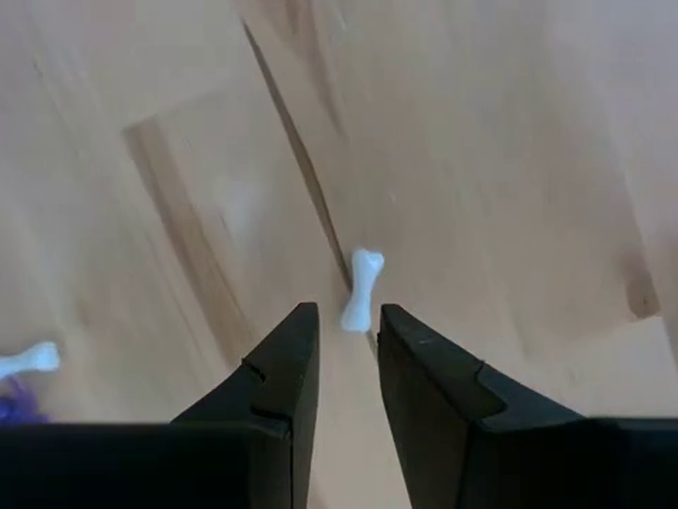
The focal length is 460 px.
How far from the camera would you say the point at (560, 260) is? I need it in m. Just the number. 0.142
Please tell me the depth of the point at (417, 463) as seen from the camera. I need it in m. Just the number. 0.081
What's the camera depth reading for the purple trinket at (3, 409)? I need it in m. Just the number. 0.136
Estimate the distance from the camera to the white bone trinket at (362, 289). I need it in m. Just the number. 0.139
